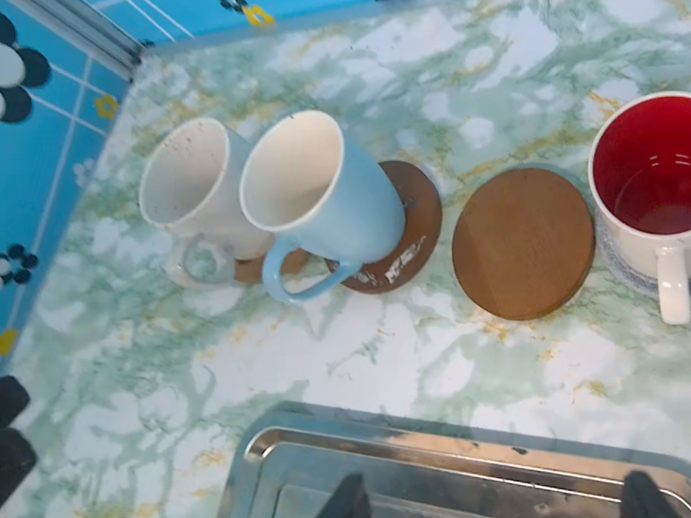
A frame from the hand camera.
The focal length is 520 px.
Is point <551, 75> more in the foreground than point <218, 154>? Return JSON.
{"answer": true}
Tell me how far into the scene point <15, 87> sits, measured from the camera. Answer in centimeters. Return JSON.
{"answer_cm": 75.1}
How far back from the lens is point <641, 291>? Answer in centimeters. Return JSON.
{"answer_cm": 30.5}
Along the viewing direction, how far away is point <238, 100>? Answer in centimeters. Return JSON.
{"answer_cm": 62.6}
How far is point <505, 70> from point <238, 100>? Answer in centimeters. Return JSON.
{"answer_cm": 32.3}
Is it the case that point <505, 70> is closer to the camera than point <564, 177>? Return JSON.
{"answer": false}
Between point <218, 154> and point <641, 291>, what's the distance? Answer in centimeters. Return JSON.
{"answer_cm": 36.9}
